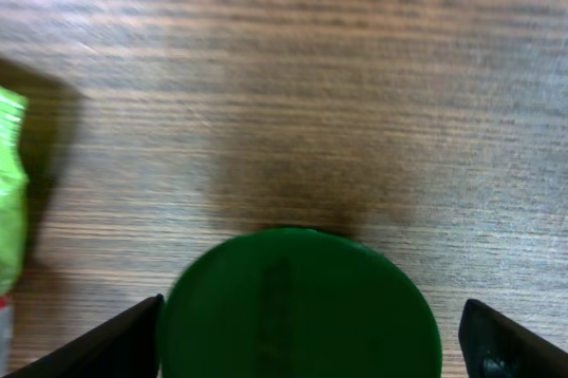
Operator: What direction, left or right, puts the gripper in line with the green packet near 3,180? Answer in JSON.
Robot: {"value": "left"}
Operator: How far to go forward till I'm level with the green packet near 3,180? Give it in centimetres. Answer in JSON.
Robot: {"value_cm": 1.3}
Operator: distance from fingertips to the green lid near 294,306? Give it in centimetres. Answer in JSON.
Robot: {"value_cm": 1.2}
